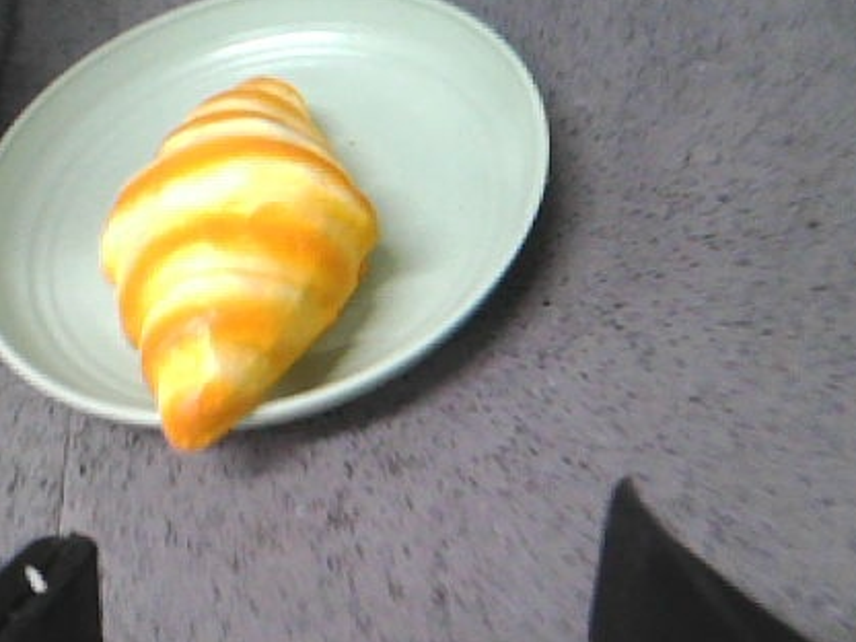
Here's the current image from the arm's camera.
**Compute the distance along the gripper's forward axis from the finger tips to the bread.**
Roughly 6.6 inches

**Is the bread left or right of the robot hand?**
Left

